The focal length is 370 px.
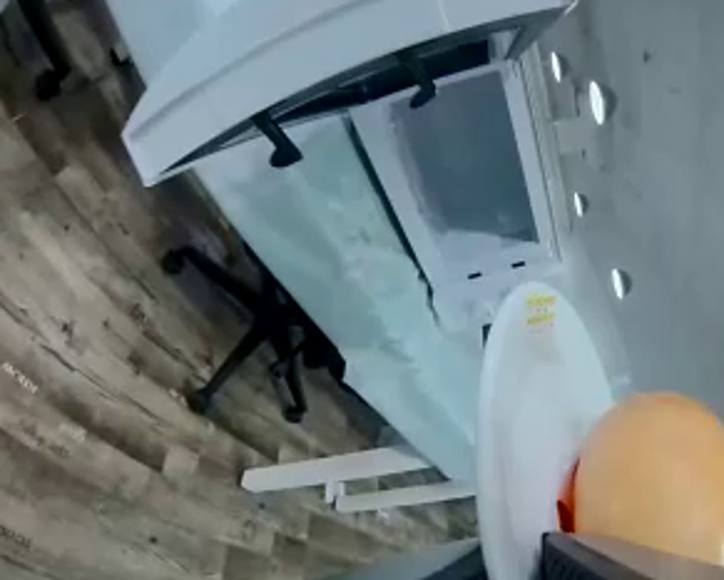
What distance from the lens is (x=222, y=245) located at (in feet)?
4.79

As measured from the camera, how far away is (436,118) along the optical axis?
1.802ft

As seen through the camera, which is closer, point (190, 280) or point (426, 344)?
point (426, 344)

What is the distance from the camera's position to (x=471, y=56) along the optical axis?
1.511 feet

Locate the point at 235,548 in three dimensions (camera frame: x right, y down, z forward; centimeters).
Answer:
(-43.7, 73.1, 103.0)

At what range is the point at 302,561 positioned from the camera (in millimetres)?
1205

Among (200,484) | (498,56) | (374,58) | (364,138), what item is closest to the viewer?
(374,58)

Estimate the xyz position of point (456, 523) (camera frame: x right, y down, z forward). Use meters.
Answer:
(0.571, 1.683, 2.353)

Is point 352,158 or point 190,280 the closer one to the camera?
point 352,158

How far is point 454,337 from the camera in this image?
0.82 metres

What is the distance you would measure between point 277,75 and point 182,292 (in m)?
1.17

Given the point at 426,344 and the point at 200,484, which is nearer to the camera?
the point at 426,344

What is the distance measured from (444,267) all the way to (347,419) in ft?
4.12

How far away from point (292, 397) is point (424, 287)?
864 mm

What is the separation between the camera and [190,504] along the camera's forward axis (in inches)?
39.10

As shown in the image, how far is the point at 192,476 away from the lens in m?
1.04

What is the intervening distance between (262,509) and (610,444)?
1335 millimetres

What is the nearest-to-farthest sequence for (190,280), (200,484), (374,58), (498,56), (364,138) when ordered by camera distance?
(374,58) < (498,56) < (364,138) < (200,484) < (190,280)

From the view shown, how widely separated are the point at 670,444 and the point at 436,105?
1.809 feet

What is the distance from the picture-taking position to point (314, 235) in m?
0.48

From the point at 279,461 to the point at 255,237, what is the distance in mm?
1077

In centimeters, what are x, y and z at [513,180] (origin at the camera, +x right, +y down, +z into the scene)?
(23.0, -18.4, 57.3)

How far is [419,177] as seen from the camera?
24.52 inches
